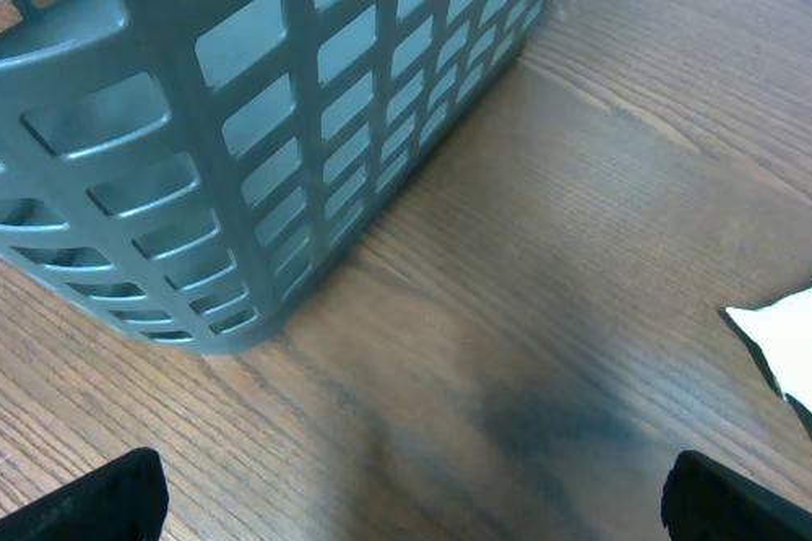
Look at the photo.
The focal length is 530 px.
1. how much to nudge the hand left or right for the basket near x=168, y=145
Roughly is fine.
left 52 millimeters
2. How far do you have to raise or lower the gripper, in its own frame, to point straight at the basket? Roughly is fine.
up 51 millimeters
